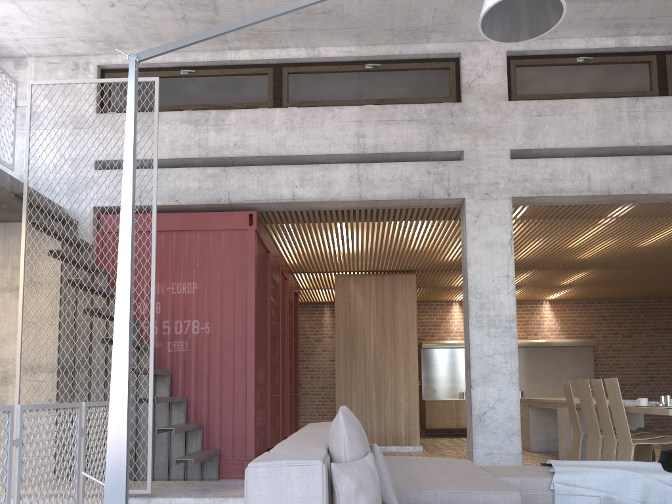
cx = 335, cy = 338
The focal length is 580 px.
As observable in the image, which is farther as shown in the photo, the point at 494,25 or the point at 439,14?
the point at 439,14

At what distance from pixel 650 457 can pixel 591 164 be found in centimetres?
341

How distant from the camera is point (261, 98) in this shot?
271 inches

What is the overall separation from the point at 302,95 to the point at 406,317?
464 centimetres

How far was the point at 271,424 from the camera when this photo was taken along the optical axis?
7.86 meters

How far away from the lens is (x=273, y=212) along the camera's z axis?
23.1ft

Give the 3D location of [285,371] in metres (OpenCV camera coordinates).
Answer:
(-0.84, 0.54, 9.52)

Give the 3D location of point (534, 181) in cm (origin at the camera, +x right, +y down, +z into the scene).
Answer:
(225, -179, 654)

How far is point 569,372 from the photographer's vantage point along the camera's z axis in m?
13.7

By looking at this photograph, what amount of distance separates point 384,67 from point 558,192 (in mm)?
2503

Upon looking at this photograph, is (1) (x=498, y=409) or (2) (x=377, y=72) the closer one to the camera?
(1) (x=498, y=409)

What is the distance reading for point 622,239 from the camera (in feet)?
27.7

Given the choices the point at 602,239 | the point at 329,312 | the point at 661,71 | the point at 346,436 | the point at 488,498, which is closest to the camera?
the point at 346,436

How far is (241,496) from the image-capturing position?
5.40 metres

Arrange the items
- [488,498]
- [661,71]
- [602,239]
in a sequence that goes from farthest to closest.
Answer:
1. [602,239]
2. [661,71]
3. [488,498]

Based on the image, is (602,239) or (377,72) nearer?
(377,72)

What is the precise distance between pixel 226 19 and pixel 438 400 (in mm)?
9093

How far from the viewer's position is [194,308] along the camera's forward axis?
6698 mm

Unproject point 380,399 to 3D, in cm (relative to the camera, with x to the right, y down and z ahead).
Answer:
(79, 109, 1026)

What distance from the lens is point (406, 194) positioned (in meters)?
6.58

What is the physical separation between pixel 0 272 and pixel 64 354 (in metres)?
1.26

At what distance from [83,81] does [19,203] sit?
4.71ft

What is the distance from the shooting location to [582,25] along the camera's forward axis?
21.2 feet
